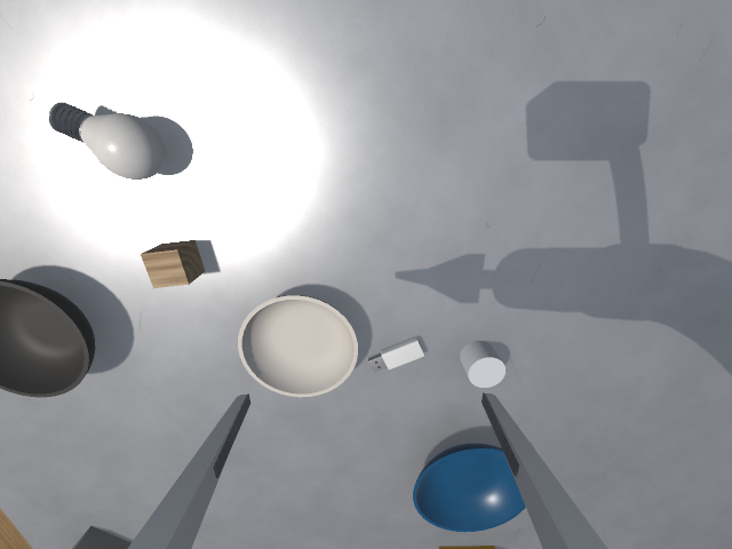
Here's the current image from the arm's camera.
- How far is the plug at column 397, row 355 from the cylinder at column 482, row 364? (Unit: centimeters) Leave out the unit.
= 6.3
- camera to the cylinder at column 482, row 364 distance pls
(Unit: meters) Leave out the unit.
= 0.240
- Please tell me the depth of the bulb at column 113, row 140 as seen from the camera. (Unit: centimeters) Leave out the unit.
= 17.0
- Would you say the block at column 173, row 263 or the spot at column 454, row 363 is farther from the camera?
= spot at column 454, row 363
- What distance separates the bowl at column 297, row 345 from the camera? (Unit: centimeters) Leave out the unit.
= 25.3
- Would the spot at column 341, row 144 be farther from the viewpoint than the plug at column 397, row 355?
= No.
